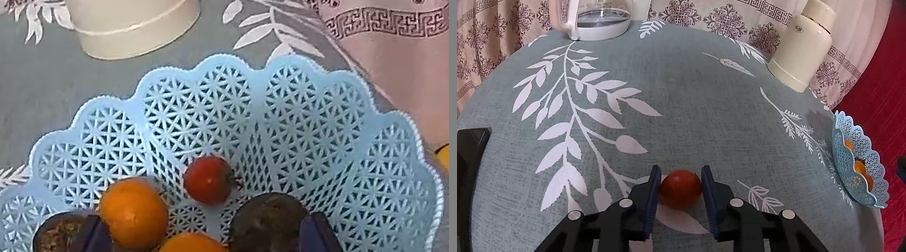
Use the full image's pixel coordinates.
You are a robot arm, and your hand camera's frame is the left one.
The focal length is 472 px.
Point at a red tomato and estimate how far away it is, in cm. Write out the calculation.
Position in the image: (208, 179)
Edge pixels: (195, 201), (223, 158)
Size in the image = √((223 − 195)² + (201 − 158)²) = 51 px
Actual size ≈ 2.8 cm
Depth = focal length × actual size / size in the image = 472 × 2.8 / 51 = 25.9 cm
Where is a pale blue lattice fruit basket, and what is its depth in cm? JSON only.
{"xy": [333, 121], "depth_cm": 24.3}
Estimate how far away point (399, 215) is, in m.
0.188
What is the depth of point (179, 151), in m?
0.283
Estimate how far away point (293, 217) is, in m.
0.213
